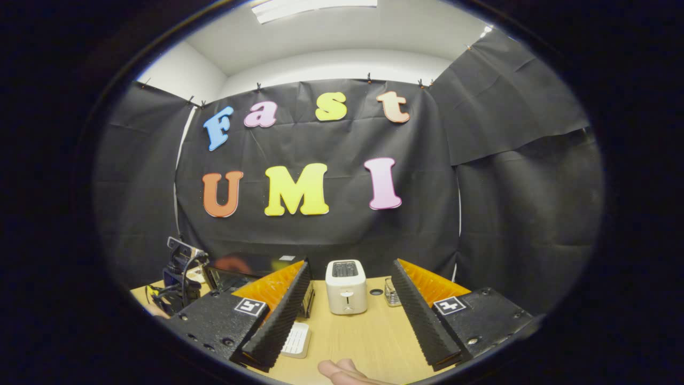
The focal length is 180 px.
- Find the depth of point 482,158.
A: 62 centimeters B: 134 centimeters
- A: 62 centimeters
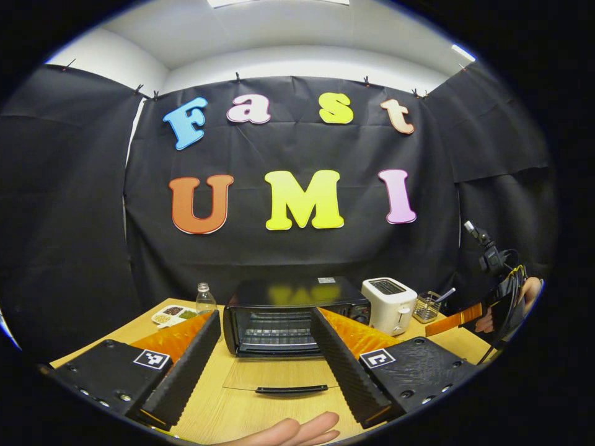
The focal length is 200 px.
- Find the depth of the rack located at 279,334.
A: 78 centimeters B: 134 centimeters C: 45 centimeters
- C: 45 centimeters
